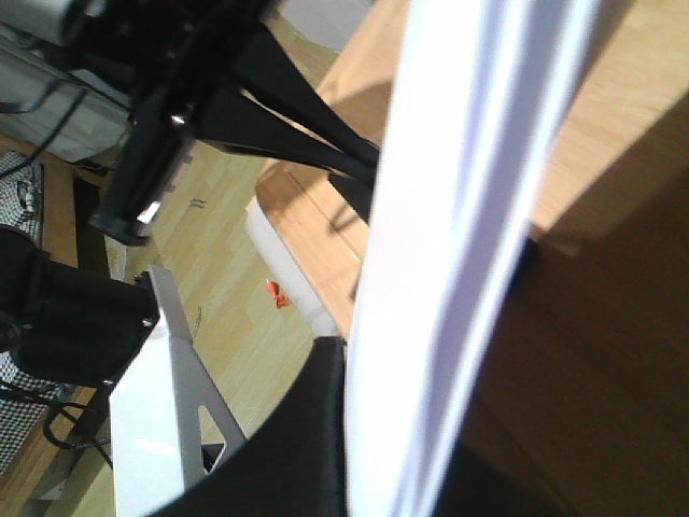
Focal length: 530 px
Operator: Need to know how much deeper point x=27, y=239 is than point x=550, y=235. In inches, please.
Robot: by 7.2 in
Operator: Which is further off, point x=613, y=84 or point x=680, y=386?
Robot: That's point x=613, y=84.
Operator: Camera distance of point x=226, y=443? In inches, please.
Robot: Its depth is about 18.4 in.
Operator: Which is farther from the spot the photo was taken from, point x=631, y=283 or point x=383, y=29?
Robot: Point x=383, y=29 is more distant.
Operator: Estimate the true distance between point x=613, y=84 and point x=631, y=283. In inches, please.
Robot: About 4.3 in, straight-line.
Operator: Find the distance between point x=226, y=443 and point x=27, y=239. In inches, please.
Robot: Estimated: 9.4 in.
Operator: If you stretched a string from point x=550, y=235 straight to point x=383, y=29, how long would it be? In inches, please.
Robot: About 9.8 in apart.
